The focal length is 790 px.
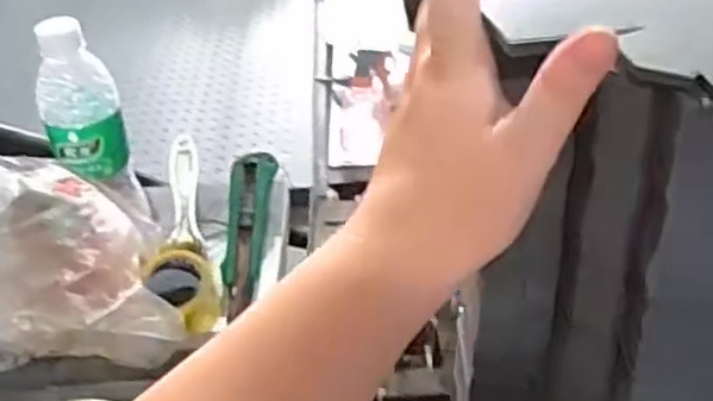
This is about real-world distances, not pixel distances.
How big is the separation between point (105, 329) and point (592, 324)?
311 millimetres

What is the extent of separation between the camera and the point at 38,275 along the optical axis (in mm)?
531

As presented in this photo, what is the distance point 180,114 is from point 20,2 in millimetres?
521

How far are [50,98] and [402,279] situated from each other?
405 millimetres

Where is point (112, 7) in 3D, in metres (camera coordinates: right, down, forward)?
(-0.482, -0.381, 1.537)

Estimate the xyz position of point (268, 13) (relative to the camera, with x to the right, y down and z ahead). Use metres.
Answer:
(-0.174, -0.369, 1.544)

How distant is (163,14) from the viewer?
1.539 meters

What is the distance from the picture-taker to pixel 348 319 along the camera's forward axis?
285mm

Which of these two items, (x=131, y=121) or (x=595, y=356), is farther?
(x=131, y=121)

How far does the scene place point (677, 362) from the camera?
33.0 centimetres

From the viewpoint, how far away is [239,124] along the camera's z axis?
1.272 metres

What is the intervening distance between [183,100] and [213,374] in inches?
43.13

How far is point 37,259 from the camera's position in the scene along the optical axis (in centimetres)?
53.7

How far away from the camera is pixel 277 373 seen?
0.282 m

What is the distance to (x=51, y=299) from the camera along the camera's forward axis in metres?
0.509

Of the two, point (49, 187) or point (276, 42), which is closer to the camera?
point (49, 187)

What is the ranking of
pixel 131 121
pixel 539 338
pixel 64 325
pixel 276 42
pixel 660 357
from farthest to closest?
pixel 276 42 > pixel 131 121 > pixel 64 325 > pixel 539 338 > pixel 660 357

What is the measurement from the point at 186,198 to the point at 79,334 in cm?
21.5

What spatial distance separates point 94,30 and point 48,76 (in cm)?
96.6

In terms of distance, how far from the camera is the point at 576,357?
367mm

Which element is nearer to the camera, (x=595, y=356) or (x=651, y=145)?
(x=651, y=145)

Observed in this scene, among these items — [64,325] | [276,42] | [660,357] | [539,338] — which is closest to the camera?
[660,357]

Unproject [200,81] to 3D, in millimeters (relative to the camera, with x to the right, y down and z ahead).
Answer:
(-275, -210, 1382)
